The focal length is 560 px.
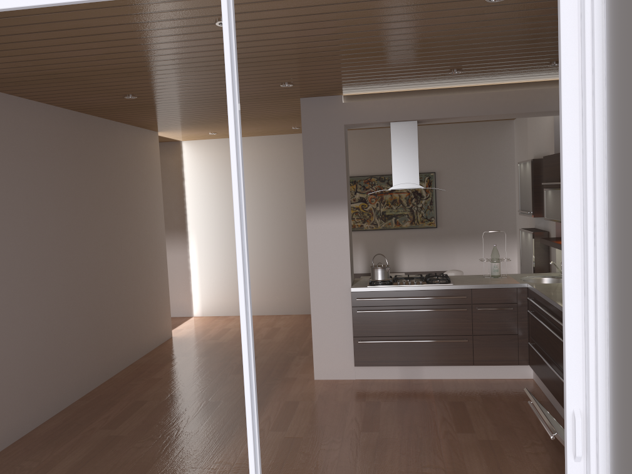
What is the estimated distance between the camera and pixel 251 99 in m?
5.13

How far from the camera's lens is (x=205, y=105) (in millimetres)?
5349

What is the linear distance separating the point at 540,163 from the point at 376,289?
7.13 feet

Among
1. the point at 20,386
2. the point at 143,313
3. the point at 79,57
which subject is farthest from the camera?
the point at 143,313

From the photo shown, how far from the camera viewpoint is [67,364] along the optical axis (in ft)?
16.5

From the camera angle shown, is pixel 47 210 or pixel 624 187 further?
pixel 47 210

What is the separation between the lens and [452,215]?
7.98m

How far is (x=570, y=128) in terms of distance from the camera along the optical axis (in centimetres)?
172

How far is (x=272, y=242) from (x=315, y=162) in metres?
3.29

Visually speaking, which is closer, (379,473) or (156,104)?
(379,473)

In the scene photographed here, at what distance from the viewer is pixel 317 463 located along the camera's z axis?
3723 mm

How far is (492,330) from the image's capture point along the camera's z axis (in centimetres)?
506

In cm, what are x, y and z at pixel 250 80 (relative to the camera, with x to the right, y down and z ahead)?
(-51, -121, 431)

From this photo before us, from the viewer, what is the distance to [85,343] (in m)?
5.33

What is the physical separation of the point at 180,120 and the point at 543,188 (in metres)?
3.98

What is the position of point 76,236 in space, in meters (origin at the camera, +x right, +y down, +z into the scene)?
(-2.26, -0.01, 5.24)

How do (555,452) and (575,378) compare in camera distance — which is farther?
(555,452)

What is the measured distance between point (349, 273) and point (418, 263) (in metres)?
3.05

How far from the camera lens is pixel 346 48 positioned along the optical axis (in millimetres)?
3496

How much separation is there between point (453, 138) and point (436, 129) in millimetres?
269

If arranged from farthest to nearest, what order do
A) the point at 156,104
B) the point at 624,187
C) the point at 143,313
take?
the point at 143,313, the point at 156,104, the point at 624,187

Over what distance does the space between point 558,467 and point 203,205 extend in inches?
245

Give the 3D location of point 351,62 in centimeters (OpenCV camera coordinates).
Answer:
(25, -122, 387)
